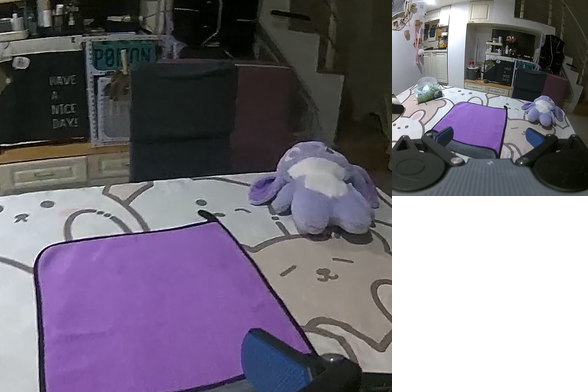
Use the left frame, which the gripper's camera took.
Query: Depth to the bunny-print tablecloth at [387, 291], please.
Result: 565mm, roughly.
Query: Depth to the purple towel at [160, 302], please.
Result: 498mm, roughly.
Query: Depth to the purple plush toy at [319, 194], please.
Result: 670mm, roughly.
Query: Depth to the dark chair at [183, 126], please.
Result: 1432mm, roughly.
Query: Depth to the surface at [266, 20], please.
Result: 2225mm, roughly.
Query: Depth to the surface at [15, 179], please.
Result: 2150mm, roughly.
